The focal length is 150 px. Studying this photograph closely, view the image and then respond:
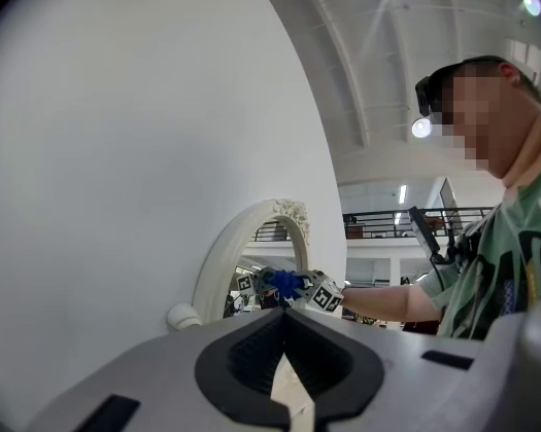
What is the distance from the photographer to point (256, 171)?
494 millimetres

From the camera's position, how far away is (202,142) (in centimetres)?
33.9

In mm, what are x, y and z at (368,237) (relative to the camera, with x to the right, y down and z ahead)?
(2423, 490, 3401)

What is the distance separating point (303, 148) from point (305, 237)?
0.542 meters

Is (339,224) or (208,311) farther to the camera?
(339,224)

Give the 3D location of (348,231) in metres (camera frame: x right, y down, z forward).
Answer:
(1.916, 0.369, 3.514)

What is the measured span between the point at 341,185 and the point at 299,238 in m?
4.776

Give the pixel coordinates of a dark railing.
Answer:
(429, 211)

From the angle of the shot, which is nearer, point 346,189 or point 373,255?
point 373,255

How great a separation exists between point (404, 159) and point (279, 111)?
193.44 inches

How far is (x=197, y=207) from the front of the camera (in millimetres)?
322

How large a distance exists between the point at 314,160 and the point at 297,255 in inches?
27.48

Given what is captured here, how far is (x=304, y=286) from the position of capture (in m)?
0.513

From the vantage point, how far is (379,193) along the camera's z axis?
14.715 feet

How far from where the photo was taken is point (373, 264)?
3188 mm

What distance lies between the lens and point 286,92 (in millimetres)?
763

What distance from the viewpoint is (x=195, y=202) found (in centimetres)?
31.9

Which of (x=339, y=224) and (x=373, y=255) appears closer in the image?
(x=339, y=224)

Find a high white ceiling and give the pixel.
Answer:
[349, 62]
